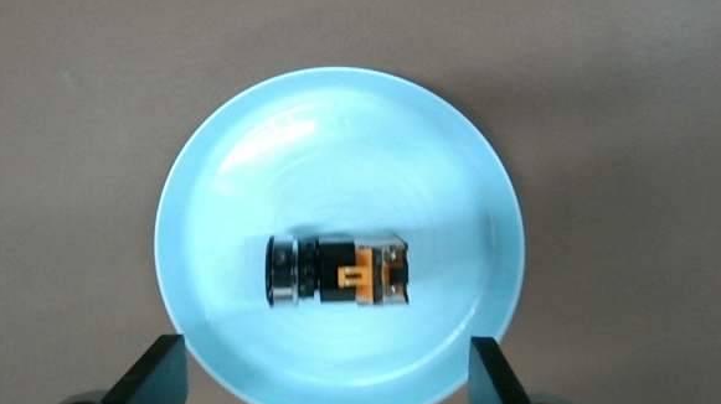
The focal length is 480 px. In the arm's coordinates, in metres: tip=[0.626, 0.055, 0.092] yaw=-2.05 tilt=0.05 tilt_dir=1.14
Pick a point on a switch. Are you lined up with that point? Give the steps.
Switch: pixel (336, 270)
Spot straight below the gripper: (342, 303)
Gap right in the picture ≈ -0.002 m
Gap up in the picture ≈ 0.016 m
Picture right, in the arm's axes = (cos(yaw), sin(yaw)) = (cos(-2.05), sin(-2.05)) = (-0.461, -0.887)
Picture up, in the arm's axes = (-sin(yaw), cos(yaw)) = (0.887, -0.461)
Move = gap right × picture right + gap up × picture up = -0.002 × (-0.461, -0.887) + 0.016 × (0.887, -0.461) = (0.015, -0.006) m
Target = tip + move = (0.626, 0.055) + (0.015, -0.006) = (0.641, 0.049) m
Distance to move = √(0.015² + (-0.006)²) = 0.016 m
Lined up (within 0.02 m)? 0.016 < 0.02, so yes
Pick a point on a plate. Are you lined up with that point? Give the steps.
Plate: pixel (328, 127)
Spot straight below the gripper: (342, 303)
Gap right in the picture ≈ -0.008 m
Gap up in the picture ≈ 0.083 m
Picture right, in the arm's axes = (cos(yaw), sin(yaw)) = (cos(-2.05), sin(-2.05)) = (-0.461, -0.887)
Picture up, in the arm's axes = (-sin(yaw), cos(yaw)) = (0.887, -0.461)
Move = gap right × picture right + gap up × picture up = -0.008 × (-0.461, -0.887) + 0.083 × (0.887, -0.461) = (0.077, -0.031) m
Target = tip + move = (0.626, 0.055) + (0.077, -0.031) = (0.703, 0.024) m
Distance to move = √(0.077² + (-0.031)²) = 0.083 m
Lined up (within 0.02 m)? 0.083 ≥ 0.02, so no
